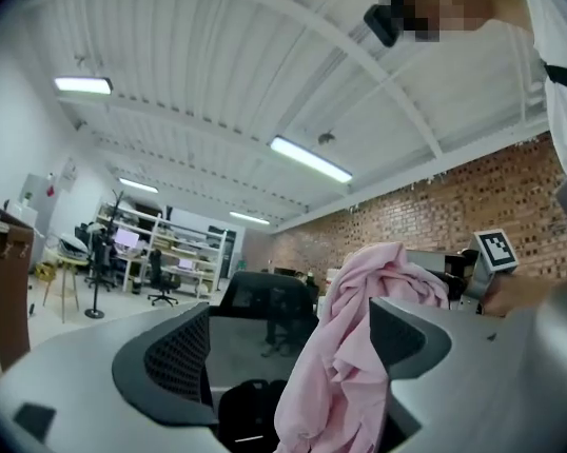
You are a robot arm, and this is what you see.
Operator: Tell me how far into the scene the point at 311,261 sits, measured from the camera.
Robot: 3.43 m.
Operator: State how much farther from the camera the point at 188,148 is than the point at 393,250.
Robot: 2.39 m.
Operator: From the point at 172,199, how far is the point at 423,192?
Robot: 5.73 m.
